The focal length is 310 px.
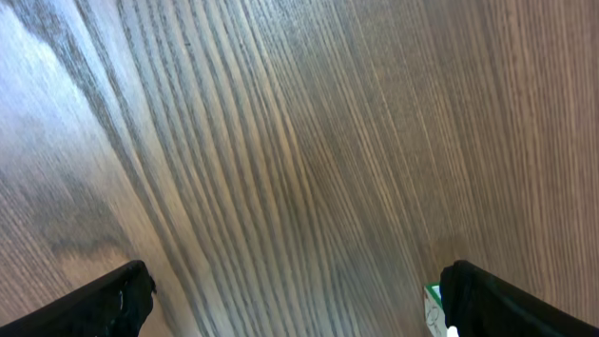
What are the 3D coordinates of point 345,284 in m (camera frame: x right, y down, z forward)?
(0.029, 0.072, 0.192)

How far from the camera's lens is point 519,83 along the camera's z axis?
0.557ft

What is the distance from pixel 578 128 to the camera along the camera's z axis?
0.18 metres

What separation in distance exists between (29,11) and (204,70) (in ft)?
0.27

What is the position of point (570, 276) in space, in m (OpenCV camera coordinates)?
(0.182, 0.072, 0.204)

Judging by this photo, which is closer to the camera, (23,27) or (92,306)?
(92,306)

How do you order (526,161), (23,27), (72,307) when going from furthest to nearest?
(526,161), (23,27), (72,307)

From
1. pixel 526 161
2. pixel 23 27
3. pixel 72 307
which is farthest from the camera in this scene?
pixel 526 161

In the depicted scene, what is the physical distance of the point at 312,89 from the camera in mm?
163

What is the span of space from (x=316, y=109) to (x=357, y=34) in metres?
0.04

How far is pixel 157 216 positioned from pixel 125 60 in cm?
8.3

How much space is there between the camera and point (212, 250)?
0.18m

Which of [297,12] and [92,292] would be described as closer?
[92,292]

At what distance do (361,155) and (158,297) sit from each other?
5.81 inches

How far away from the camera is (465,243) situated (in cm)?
19.2

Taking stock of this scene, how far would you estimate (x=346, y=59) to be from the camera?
160 mm

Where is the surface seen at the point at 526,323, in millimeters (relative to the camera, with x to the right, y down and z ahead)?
(48, 33, 65)

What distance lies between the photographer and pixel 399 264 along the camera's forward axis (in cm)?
19.2

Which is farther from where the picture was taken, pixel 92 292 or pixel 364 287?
pixel 364 287

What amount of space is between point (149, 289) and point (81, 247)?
10.9cm

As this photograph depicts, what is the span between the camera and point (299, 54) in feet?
0.52

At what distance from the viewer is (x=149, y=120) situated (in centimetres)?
16.0

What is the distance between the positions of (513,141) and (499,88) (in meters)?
0.03
